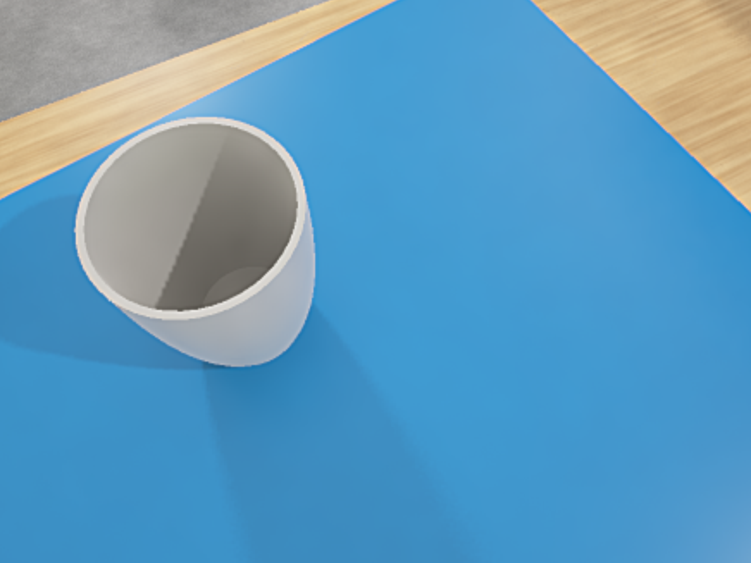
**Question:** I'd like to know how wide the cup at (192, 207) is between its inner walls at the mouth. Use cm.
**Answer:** 7.8 centimeters.

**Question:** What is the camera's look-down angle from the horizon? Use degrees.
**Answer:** 68°.

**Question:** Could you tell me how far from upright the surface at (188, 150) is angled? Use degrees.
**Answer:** 1°.

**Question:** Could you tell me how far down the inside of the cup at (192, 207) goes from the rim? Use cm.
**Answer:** 11.4 centimeters.

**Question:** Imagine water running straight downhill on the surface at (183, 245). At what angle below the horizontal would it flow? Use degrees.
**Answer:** 81°.

